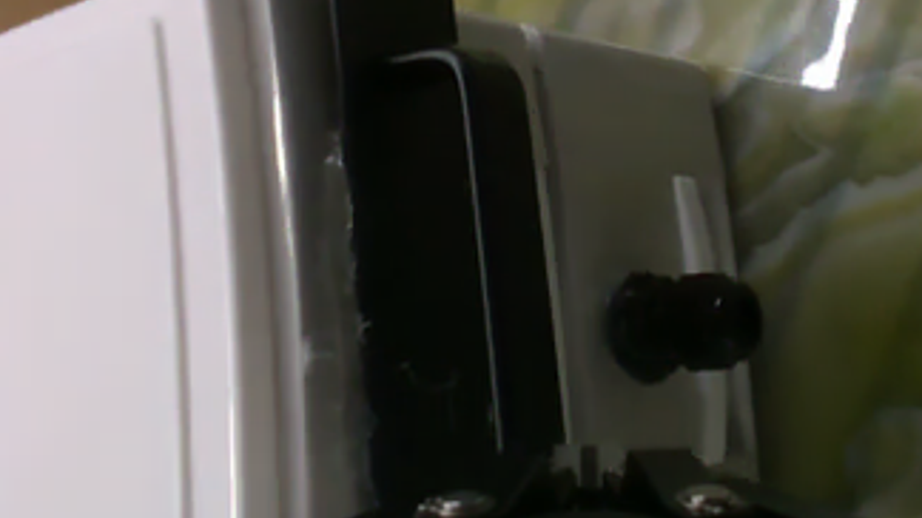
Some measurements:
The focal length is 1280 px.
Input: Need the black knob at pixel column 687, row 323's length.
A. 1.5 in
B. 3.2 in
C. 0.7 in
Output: A.
